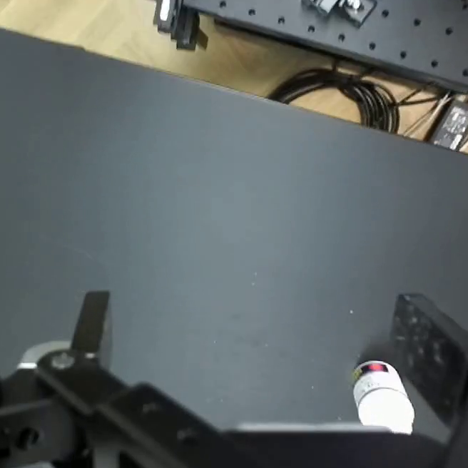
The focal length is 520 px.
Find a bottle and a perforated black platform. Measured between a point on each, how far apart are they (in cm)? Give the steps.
Bottle: pixel (379, 395), depth: about 58.0 cm
Perforated black platform: pixel (411, 34), depth: about 49.6 cm
Offset across the image: about 36.5 cm
Depth offset = 58.0 - 49.6 = 8.4 cm
Distance = sqrt(offset across the image^2 + depth offset^2) = sqrt(36.5^2 + 8.4^2) = 37.5 cm
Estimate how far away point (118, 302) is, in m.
0.70
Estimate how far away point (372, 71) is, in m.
1.24
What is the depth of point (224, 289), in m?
0.66
